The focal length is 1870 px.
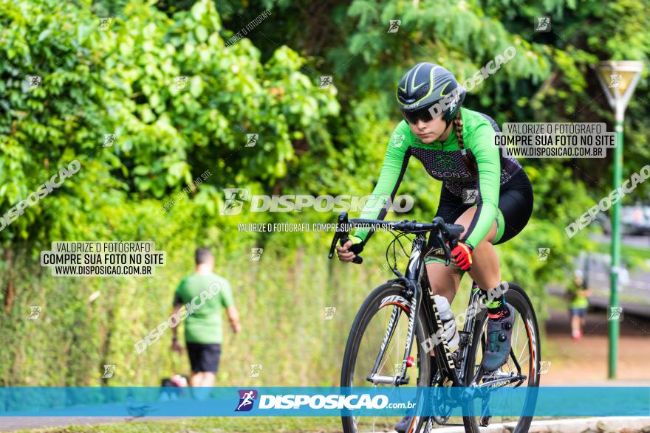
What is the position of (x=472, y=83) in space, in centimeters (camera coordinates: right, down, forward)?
(171, -154, 2164)

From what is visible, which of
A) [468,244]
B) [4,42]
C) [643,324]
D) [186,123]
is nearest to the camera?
[468,244]

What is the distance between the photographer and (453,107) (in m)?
9.95

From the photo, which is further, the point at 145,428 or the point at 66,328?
the point at 66,328

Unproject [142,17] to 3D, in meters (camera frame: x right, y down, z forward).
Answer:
(-1.96, -2.14, 20.03)

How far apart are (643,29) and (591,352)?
12.2 meters

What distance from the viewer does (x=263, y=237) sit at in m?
21.6

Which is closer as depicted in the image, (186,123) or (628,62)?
(186,123)

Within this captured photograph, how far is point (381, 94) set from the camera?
22125 millimetres

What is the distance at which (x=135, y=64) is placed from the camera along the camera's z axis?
768 inches

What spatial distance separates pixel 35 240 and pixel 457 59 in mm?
6699

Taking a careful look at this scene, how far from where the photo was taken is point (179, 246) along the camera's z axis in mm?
19891

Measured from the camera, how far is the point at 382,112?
22.2 metres

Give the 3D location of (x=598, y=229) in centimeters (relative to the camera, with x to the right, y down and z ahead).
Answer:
(502, 24, 3428)

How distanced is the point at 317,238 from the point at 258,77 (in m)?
2.20

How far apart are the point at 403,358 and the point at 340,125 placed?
14.8 m

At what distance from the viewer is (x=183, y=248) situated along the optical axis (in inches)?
784

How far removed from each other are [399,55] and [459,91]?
39.0ft

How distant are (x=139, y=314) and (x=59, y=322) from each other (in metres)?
1.26

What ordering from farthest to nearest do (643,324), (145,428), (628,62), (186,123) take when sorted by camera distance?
(643,324) → (628,62) → (186,123) → (145,428)

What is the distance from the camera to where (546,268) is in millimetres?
31125

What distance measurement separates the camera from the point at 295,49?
2405 centimetres

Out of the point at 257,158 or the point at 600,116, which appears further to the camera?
the point at 600,116
